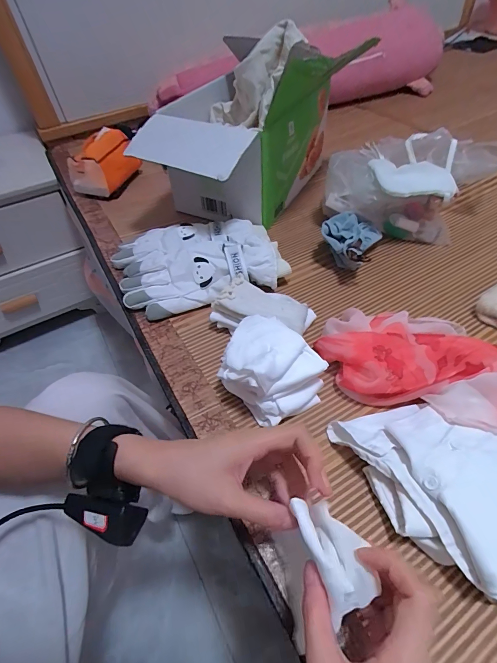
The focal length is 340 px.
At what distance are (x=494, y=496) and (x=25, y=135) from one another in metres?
1.361

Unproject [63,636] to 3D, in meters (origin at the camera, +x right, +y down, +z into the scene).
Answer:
(-0.200, 0.331, 0.365)

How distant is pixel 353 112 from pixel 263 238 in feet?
2.359

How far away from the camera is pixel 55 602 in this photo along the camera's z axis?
358 mm

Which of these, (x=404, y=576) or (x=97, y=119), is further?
(x=97, y=119)

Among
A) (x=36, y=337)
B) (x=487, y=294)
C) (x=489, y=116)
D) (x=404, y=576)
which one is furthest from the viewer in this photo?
(x=36, y=337)

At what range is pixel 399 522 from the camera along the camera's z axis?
29.8 centimetres

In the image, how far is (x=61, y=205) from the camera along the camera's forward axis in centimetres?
87.8

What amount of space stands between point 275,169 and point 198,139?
143 millimetres

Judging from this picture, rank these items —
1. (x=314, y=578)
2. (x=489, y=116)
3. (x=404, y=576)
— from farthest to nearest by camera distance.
(x=489, y=116) > (x=314, y=578) > (x=404, y=576)

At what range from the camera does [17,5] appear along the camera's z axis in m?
0.980

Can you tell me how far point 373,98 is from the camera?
1.018 metres

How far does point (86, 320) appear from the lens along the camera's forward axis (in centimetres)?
112.8

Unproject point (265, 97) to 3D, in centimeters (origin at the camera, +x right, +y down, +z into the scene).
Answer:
(2.9, -39.2, 56.4)

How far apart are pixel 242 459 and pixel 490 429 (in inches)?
9.82

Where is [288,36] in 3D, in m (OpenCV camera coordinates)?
(0.066, -0.489, 0.559)

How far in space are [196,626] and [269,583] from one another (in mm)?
481

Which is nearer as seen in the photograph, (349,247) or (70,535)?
(70,535)

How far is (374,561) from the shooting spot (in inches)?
8.39

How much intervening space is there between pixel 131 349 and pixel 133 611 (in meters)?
0.664

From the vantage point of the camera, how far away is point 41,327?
1088mm

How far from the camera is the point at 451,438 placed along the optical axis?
324 mm
